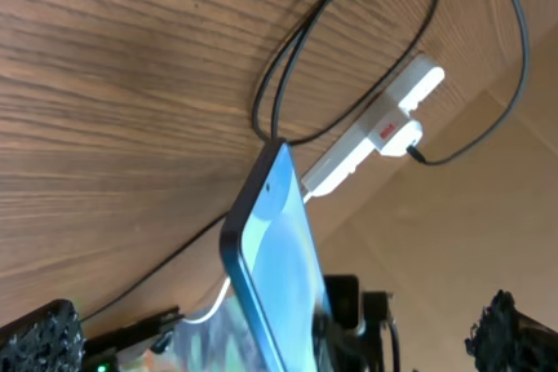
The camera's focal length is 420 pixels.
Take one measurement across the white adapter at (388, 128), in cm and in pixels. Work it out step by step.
Physical size ≈ 20.0 cm
Endpoints: (328, 193), (443, 71)
Size in pixels = √((443 − 328)² + (193 − 71)²) = 168 px
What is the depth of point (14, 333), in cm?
7.3
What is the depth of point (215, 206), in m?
0.422
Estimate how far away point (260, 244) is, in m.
0.153
